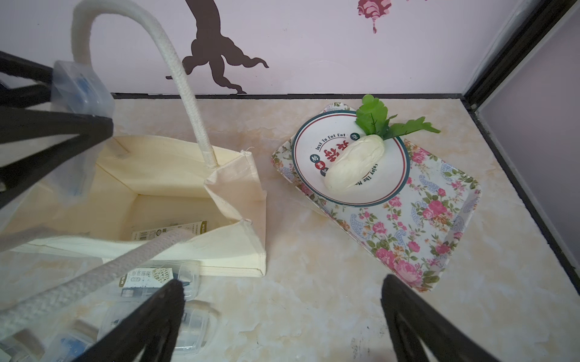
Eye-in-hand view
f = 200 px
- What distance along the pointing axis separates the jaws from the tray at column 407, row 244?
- 165 millimeters
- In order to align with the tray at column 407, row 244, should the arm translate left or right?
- right
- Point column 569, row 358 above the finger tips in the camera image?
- no
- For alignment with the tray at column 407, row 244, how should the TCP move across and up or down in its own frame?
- right by 184 millimeters, then down by 134 millimeters
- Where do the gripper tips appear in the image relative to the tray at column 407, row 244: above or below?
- below
